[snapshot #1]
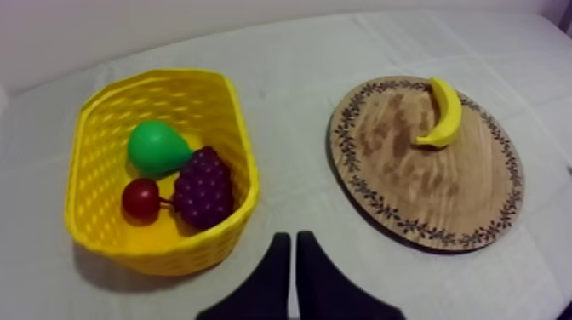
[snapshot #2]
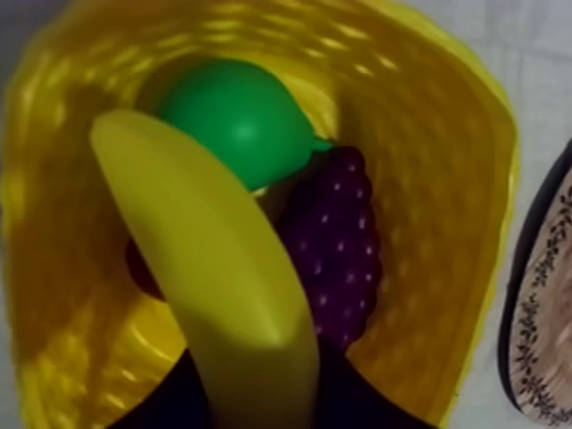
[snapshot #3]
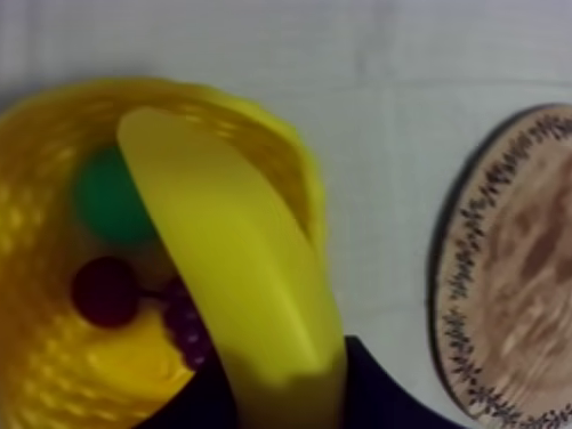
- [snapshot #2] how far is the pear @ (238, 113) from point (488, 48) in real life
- ~17.7 centimetres
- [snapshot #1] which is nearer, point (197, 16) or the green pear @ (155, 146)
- The green pear @ (155, 146)
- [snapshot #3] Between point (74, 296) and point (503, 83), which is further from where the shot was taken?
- Point (503, 83)
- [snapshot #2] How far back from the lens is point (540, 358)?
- ~30.4 centimetres
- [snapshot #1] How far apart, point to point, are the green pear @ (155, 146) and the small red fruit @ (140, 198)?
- ~6.5 centimetres
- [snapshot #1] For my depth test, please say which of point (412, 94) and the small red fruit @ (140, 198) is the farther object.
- Point (412, 94)
